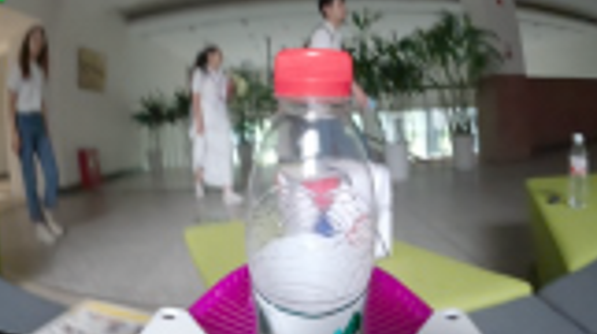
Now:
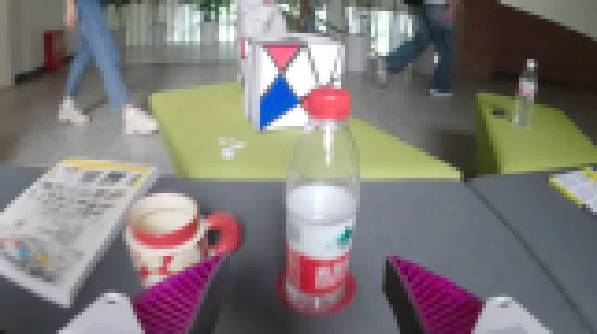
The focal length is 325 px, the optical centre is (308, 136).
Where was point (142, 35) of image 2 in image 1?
[179, 157]
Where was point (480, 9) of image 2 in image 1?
[509, 89]
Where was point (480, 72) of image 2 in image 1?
[520, 153]
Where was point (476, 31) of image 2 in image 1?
[509, 112]
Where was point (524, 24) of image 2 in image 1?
[553, 90]
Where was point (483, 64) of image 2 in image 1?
[522, 144]
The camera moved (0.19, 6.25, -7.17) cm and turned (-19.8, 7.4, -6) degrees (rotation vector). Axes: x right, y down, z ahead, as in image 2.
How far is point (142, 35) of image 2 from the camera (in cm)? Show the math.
Match in image 1: (179, 157)
Lens distortion: too large to triangulate
Depth ~ 565.5 cm
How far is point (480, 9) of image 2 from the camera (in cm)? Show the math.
Match in image 1: (509, 89)
Lens distortion: too large to triangulate
Depth ~ 375.6 cm
